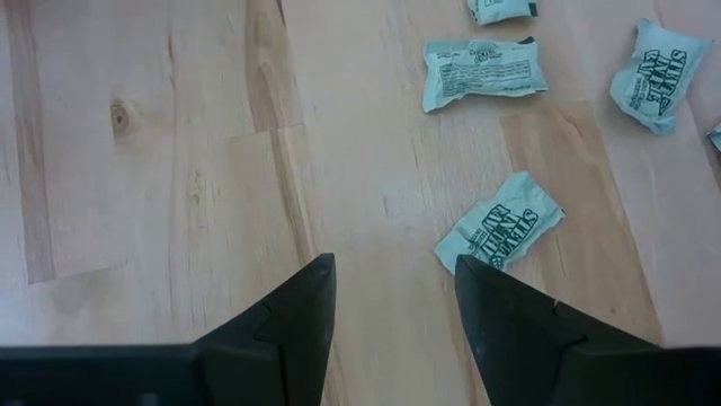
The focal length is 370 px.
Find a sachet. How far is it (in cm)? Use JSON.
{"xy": [500, 221], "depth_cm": 15.4}
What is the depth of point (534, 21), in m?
0.172
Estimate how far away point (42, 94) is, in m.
0.169
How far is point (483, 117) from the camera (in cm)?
16.5
